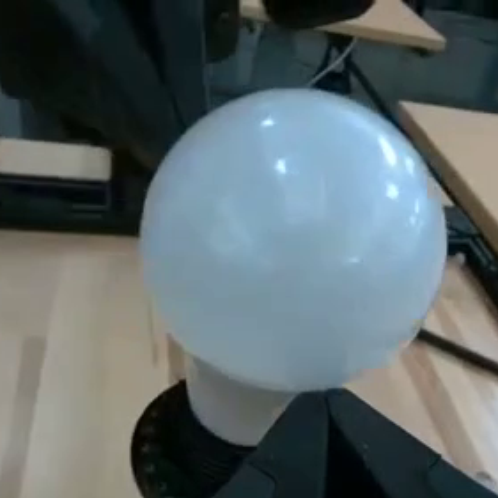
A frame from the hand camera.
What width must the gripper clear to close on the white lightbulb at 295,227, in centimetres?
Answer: 5.9 centimetres
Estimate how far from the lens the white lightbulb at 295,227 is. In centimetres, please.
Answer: 9.9 centimetres
